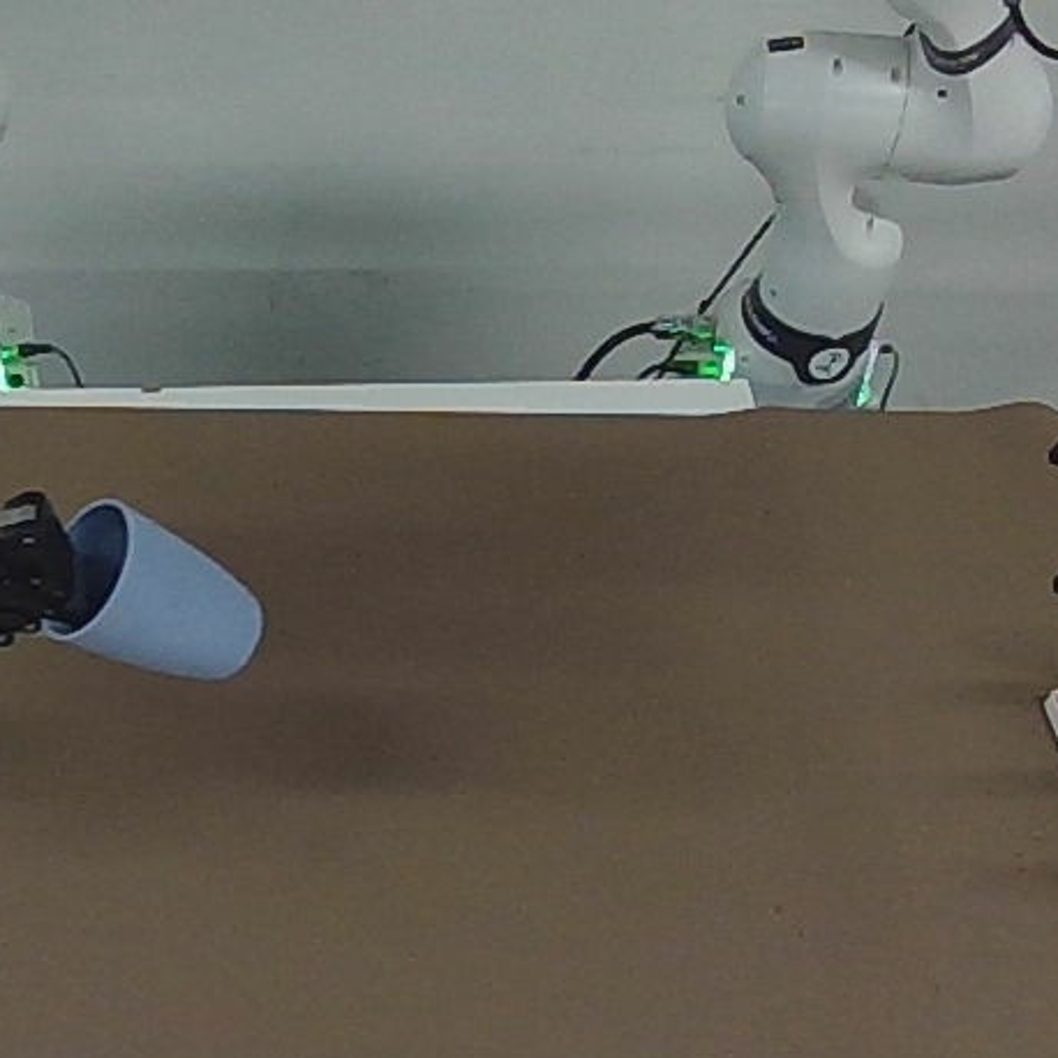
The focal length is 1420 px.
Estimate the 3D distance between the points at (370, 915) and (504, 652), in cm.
24.6
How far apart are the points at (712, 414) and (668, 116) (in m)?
0.653
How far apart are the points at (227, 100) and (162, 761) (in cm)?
98.8
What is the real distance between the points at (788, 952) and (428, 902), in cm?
24.3
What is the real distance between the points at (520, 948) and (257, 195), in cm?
117.1
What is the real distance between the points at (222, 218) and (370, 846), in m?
1.106
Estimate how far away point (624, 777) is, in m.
1.030
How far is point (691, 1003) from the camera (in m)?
0.928
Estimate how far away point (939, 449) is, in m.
1.219
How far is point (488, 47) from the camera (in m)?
1.637
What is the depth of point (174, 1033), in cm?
91.3
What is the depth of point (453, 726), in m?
1.052
